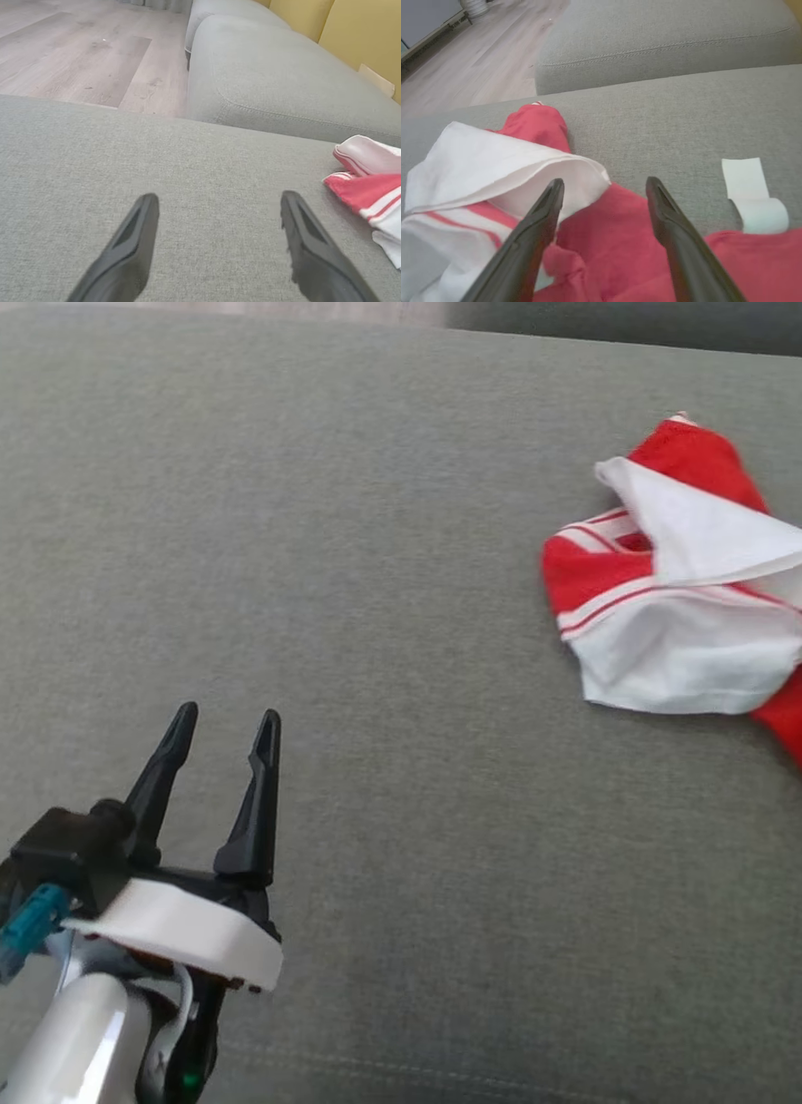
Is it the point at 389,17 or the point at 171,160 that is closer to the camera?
the point at 171,160

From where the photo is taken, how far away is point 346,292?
65 mm

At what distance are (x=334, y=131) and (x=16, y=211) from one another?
0.602 metres

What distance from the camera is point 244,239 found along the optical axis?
0.804 feet

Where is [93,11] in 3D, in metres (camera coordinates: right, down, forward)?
(-0.875, -1.135, 2.710)

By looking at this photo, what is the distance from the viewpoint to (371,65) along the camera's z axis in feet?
3.597

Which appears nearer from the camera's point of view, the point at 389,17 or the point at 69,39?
the point at 389,17

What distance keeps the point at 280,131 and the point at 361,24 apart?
863mm

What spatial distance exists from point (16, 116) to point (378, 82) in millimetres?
1055

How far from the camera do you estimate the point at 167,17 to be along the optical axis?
314.3cm

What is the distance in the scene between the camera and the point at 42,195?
25.4 cm

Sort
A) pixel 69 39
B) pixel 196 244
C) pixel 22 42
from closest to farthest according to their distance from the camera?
pixel 196 244
pixel 22 42
pixel 69 39

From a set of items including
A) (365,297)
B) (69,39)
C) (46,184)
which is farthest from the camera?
(69,39)

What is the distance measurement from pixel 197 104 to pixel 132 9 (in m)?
2.737

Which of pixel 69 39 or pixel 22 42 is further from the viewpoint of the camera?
pixel 69 39

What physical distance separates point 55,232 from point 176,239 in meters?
0.086

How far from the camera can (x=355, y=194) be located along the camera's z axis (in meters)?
0.282

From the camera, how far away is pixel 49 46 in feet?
5.786

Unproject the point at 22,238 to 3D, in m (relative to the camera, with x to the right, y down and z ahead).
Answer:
(-0.121, 0.060, 0.216)

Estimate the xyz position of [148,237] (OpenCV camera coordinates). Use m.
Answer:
(-0.015, 0.024, 0.088)

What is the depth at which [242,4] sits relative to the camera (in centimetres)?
208.9

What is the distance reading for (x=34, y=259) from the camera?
203mm

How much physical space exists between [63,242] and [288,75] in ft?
2.226
